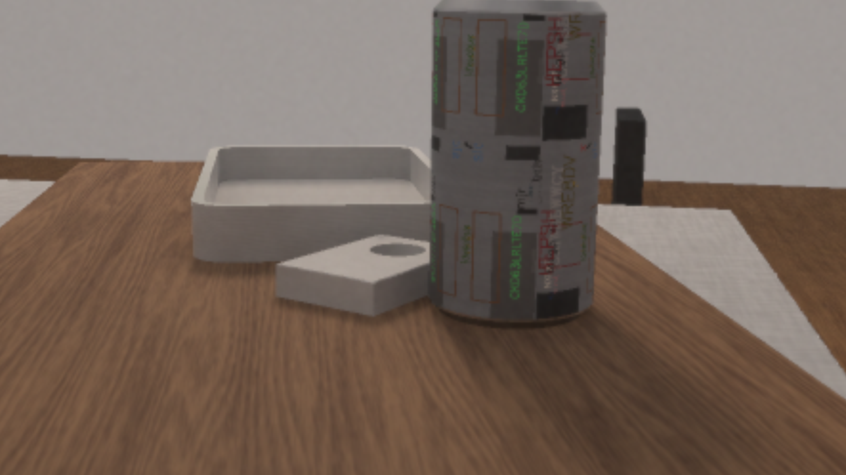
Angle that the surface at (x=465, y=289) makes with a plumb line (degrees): 0°
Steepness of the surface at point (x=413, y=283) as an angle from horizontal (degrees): 90°
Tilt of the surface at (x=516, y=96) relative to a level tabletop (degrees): 90°
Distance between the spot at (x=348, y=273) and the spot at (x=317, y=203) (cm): 9 cm
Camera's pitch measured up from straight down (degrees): 78°
